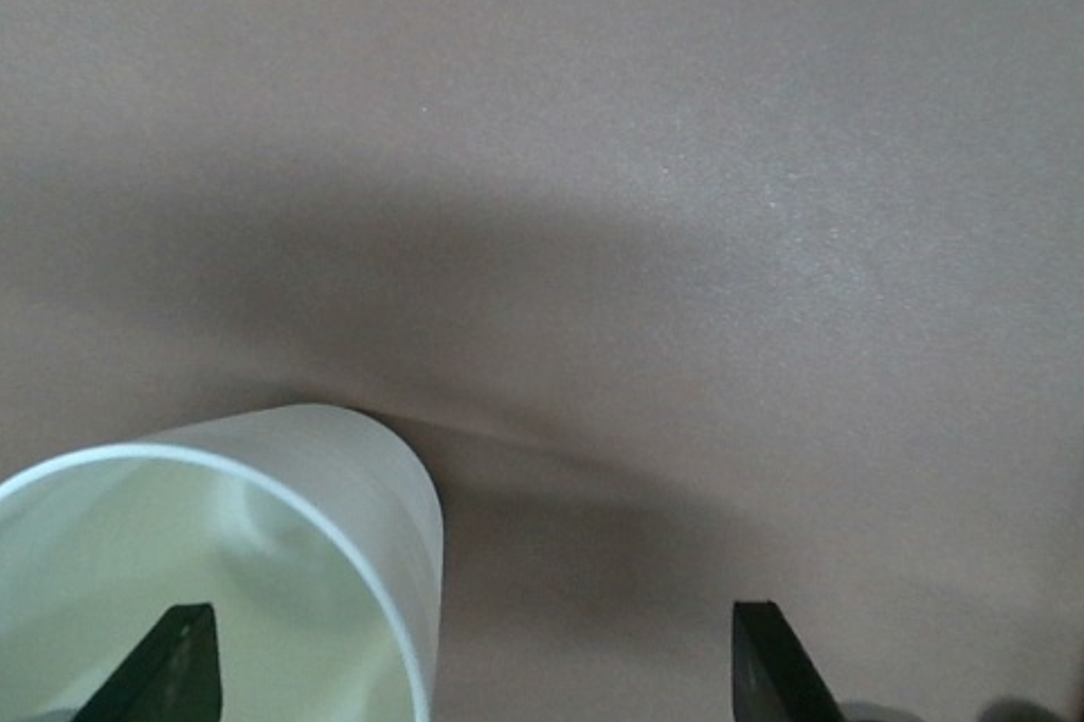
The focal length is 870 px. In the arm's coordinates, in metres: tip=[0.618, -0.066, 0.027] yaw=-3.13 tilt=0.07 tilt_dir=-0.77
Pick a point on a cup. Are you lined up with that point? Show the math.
Cup: at (347, 597)
Spot straight below the gripper: (471, 612)
Gap right in the image ≈ -0.032 m
Gap up in the image ≈ -0.010 m
Image right, in the arm's axes = (cos(yaw), sin(yaw)) = (cos(-3.13), sin(-3.13)) = (-1.000, -0.012)
Image up, in the arm's axes = (-sin(yaw), cos(yaw)) = (0.012, -1.000)
Move = gap right × image right + gap up × image up = -0.032 × (-1.000, -0.012) + (-0.010) × (0.012, -1.000) = (0.032, 0.010) m
New position = tip + move = (0.618, -0.066) + (0.032, 0.010) = (0.650, -0.056) m
Distance to move = √(0.032² + 0.010²) = 0.034 m
Lined up (within 0.02 m)? 0.034 ≥ 0.02, so no
